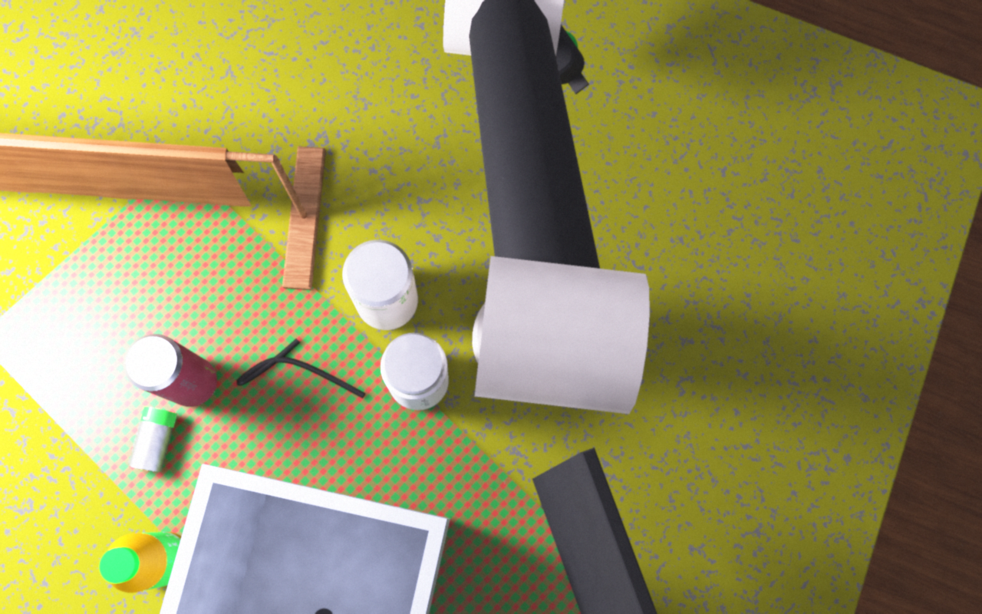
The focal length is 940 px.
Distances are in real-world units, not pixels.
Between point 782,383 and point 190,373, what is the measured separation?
60.7 cm

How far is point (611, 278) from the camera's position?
0.543 meters

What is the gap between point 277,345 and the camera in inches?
39.16

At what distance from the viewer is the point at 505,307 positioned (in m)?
0.523

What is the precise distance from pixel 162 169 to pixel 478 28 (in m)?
0.345

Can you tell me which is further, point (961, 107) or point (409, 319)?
point (961, 107)

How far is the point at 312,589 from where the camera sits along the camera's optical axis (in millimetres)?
939

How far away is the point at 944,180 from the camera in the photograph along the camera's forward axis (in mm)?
1060

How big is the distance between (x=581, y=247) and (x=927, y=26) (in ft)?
5.800

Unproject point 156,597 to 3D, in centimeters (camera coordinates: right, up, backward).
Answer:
(-33.4, -29.0, -93.7)

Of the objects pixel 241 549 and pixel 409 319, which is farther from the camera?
pixel 409 319

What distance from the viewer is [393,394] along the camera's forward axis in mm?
907

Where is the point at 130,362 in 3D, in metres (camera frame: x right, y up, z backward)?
(-0.327, -0.051, -0.852)

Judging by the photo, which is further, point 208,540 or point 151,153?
point 151,153

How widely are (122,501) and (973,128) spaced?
3.343 ft

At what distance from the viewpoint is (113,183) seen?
916 millimetres

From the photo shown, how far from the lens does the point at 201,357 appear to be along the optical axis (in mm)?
960

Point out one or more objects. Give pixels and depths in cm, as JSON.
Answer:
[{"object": "jar", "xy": [415, 371], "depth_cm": 87.4}, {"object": "can", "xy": [381, 284], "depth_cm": 88.9}]
